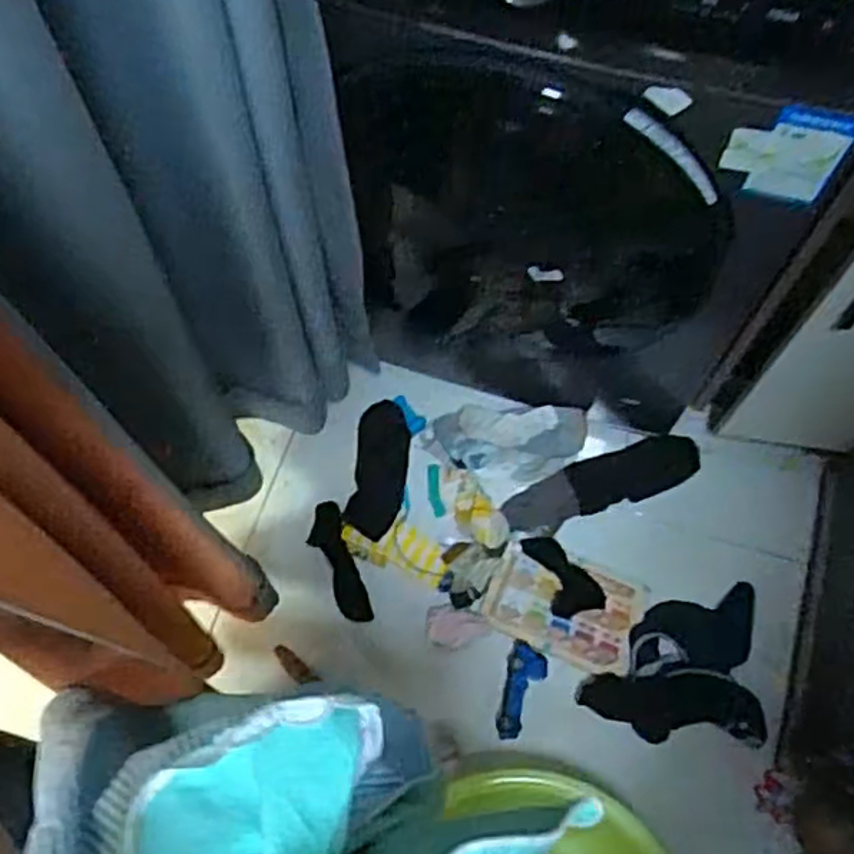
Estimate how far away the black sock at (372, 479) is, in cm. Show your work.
Edge pixels: (392, 400), (367, 538)
True size ≈ 21.3 cm
Apparent size = √((392 − 367)² + (538 − 400)²) = 140 px
Focal length ≈ 850 px
Depth = focal length × true size / apparent size = 850 × 21.3 / 140 = 129.3 cm
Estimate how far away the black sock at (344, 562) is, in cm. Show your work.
Edge pixels: (318, 504), (357, 622)
True size ≈ 18.4 cm
Apparent size = √((357 − 318)² + (622 − 504)²) = 124 px
Depth = focal length × true size / apparent size = 850 × 18.4 / 124 = 126.1 cm
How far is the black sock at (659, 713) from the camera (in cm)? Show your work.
Edge pixels: (576, 702), (762, 707)
True size ≈ 25.5 cm
Apparent size = √((762 − 576)² + (707 − 702)²) = 186 px
Depth = focal length × true size / apparent size = 850 × 25.5 / 186 = 116.5 cm
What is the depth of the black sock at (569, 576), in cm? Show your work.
Edge pixels: (546, 536), (583, 612)
True size ≈ 12.2 cm
Apparent size = √((583 − 546)² + (612 − 536)²) = 85 px
Depth = focal length × true size / apparent size = 850 × 12.2 / 85 = 122.0 cm
